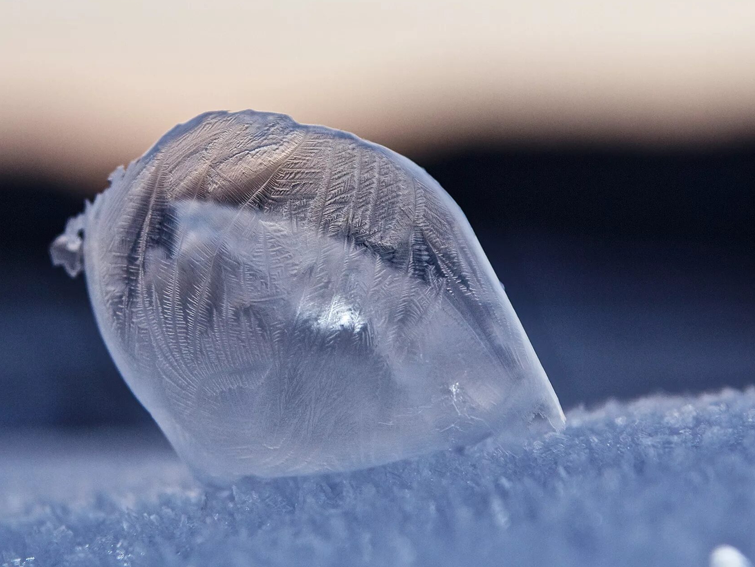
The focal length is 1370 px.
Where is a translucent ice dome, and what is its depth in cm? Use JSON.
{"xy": [299, 301], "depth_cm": 13.0}
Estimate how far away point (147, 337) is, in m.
0.134
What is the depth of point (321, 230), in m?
0.131
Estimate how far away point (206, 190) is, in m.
0.134
